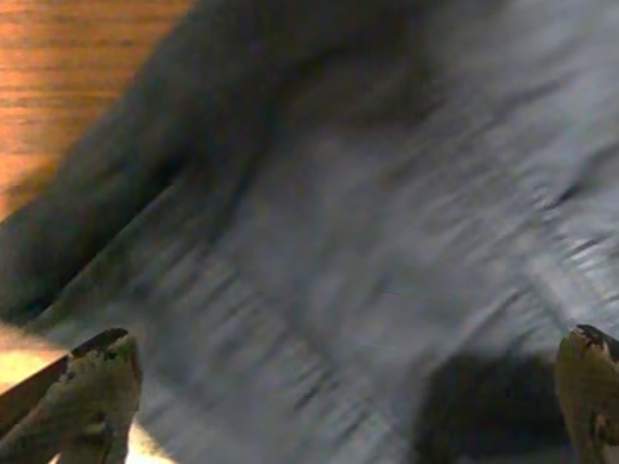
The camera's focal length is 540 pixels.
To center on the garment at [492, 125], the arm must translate right.
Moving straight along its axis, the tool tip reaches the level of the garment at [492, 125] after 7.5 centimeters.
